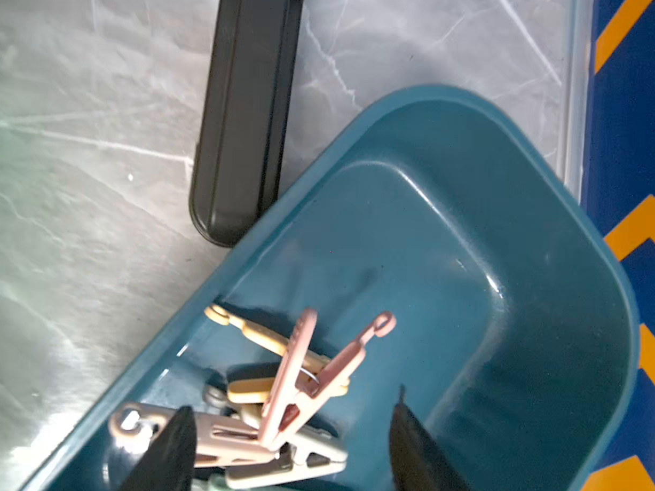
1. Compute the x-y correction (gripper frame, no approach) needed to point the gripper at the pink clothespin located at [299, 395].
right: 0.1cm and down: 4.7cm
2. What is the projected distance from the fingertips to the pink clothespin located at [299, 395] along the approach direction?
4.7cm
